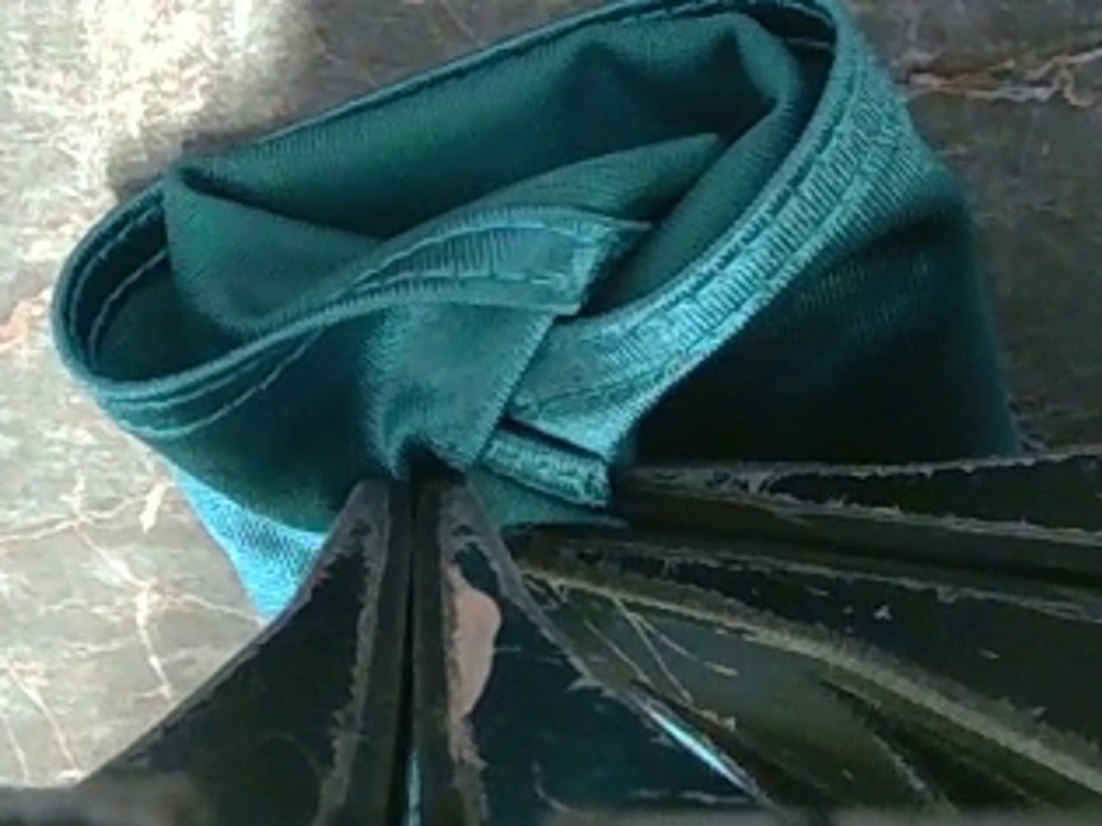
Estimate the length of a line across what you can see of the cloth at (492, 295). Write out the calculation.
True span ~ 8.0 cm
Edge pixels: (87, 386), (961, 191)
Span in the image = sqrt((961 - 87)**2 + (386 - 191)**2) = 895 px
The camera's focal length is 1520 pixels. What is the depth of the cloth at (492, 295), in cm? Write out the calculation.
Distance = focal length * true span / span in the image = 1520 * 8.0 / 895 = 13.6 cm
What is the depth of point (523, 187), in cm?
13.1
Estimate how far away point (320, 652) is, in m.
0.10
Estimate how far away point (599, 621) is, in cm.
13.9
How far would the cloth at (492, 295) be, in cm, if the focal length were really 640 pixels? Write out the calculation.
Distance = focal length * true span / span in the image = 640 * 8.0 / 895 = 5.7 cm
